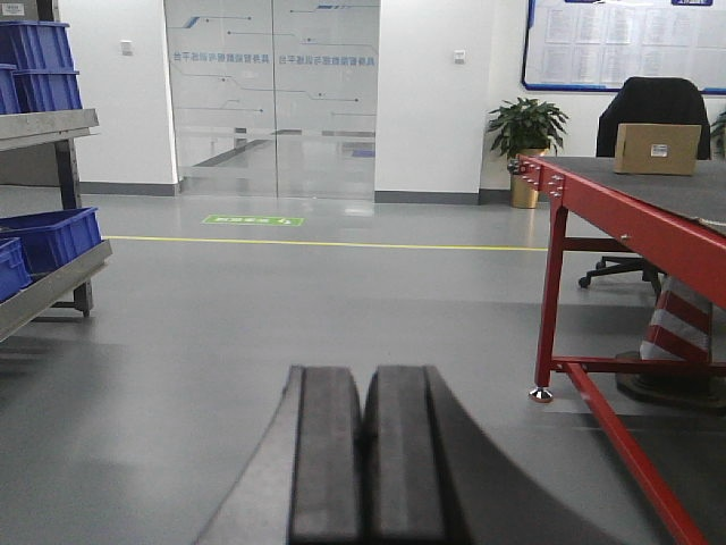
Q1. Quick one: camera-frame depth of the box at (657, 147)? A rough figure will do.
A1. Around 1.4 m.

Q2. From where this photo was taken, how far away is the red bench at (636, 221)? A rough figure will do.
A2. The red bench at (636, 221) sits about 1.0 m away.

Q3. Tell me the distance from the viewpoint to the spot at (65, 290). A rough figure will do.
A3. 2.0 m or so.

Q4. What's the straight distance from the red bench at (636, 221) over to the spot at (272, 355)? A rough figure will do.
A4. Close to 1.4 m.

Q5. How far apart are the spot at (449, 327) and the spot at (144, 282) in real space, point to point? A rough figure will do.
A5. Looks like 1.6 m.

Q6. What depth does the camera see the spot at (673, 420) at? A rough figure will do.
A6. Estimated at 1.8 m.

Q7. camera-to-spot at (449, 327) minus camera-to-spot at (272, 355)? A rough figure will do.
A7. By about 0.3 m.

